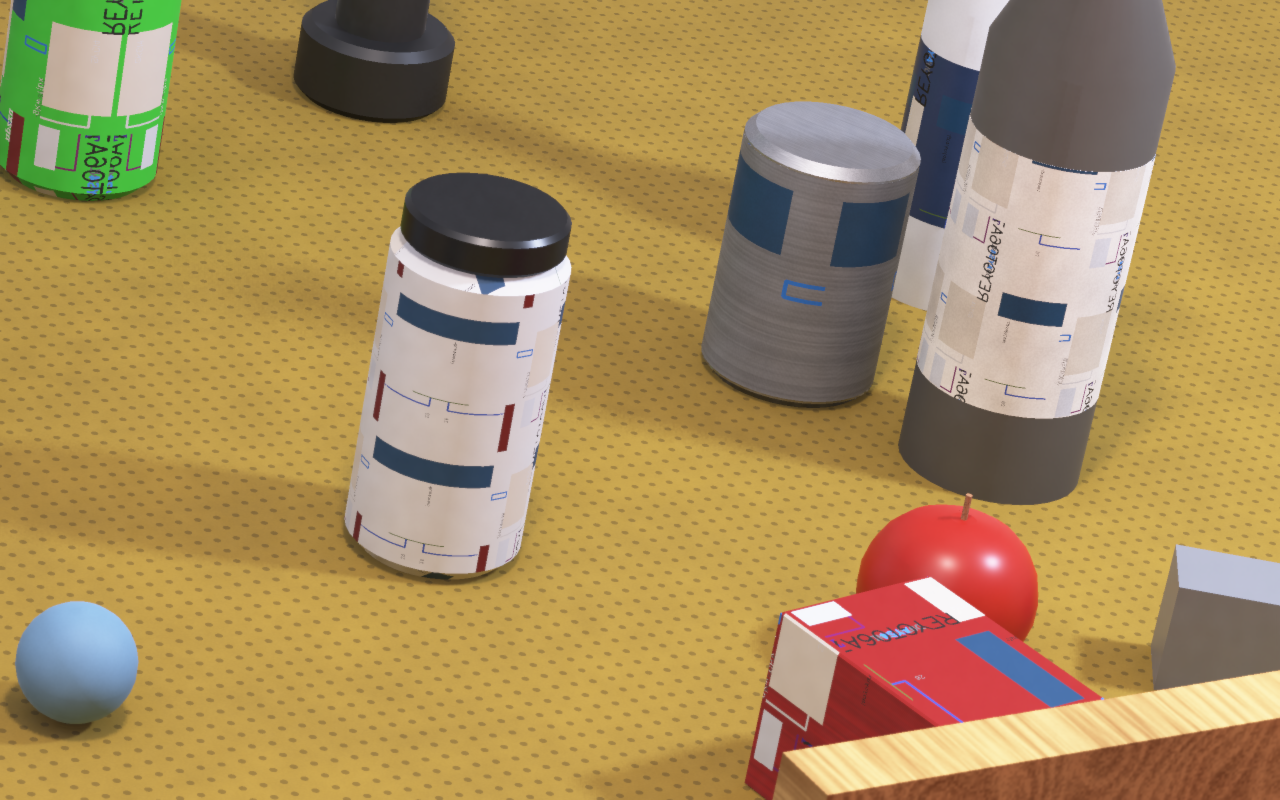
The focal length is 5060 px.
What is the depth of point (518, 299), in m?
1.865
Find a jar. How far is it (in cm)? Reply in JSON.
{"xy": [459, 375], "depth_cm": 187.5}
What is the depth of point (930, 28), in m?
2.179
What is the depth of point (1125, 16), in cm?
198.0
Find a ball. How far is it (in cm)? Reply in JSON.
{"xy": [76, 662], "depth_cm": 175.3}
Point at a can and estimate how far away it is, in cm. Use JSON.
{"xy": [810, 254], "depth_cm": 207.2}
